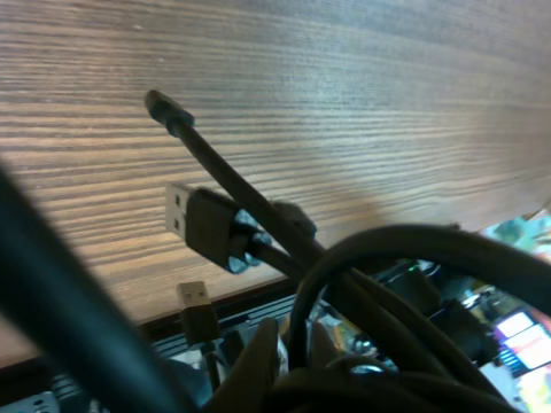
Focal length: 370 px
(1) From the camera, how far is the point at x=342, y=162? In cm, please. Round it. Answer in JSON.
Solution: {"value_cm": 26}
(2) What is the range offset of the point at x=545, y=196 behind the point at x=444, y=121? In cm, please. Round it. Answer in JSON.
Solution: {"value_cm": 42}
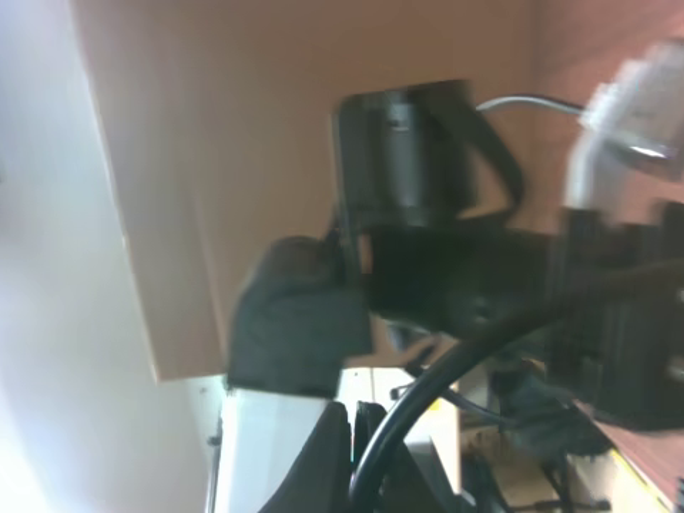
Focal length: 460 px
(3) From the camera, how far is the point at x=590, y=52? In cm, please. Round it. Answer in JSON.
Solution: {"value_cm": 58}
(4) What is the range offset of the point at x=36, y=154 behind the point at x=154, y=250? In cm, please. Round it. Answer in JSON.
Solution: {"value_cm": 117}
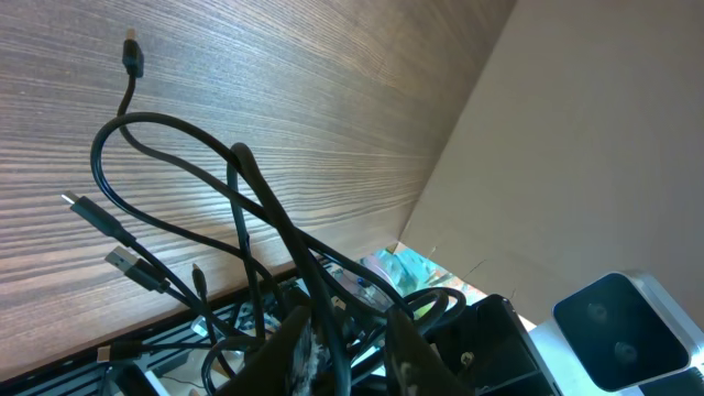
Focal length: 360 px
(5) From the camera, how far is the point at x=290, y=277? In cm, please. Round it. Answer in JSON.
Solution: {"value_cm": 62}
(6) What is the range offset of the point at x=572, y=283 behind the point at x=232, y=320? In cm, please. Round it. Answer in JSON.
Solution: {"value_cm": 32}
